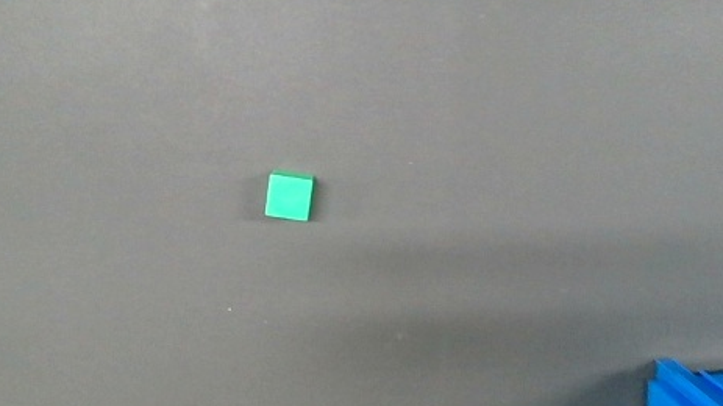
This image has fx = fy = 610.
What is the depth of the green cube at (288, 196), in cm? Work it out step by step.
Physical size ≈ 3.9 cm
Opposite edges: (286, 219), (292, 172)
Size in pixels = √((292 - 286)² + (219 - 172)²) = 47 px
Distance from the camera = focal length × physical size / size in pixels = 610 × 3.9 / 47 = 50.6 cm
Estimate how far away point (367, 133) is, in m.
0.53
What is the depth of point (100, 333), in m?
0.57
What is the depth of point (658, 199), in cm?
54.2
